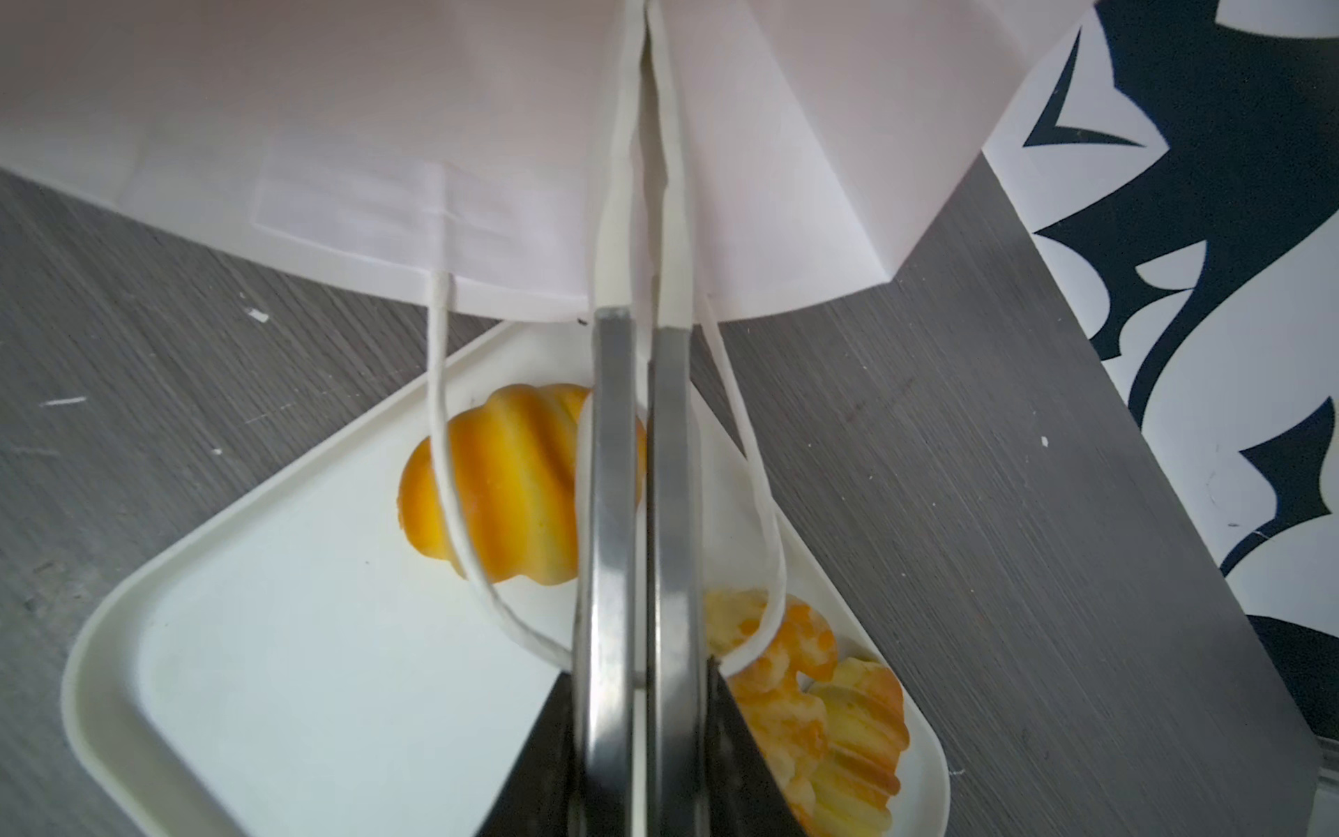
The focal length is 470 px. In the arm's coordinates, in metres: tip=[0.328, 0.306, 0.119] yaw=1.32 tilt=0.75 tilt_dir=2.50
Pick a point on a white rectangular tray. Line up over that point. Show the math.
White rectangular tray: pixel (295, 687)
Going straight down, the gripper lands at: (551, 613)
Gap right in the image ~ -0.085 m
Gap up in the image ~ -0.016 m
Image right, in the arm's axes = (cos(yaw), sin(yaw)) = (cos(1.32), sin(1.32)) = (0.248, 0.969)
Image up, in the arm's axes = (-sin(yaw), cos(yaw)) = (-0.969, 0.248)
Move = gap right * image right + gap up * image up = -0.085 * (0.248, 0.969) + (-0.016) * (-0.969, 0.248) = (-0.006, -0.086) m
Goal = tip + move = (0.328, 0.306) + (-0.006, -0.086) = (0.322, 0.220) m
Length of the move = sqrt((-0.006)**2 + (-0.086)**2) = 0.086 m
Lined up already (within 0.02 m)? 0.086 >= 0.02, so no
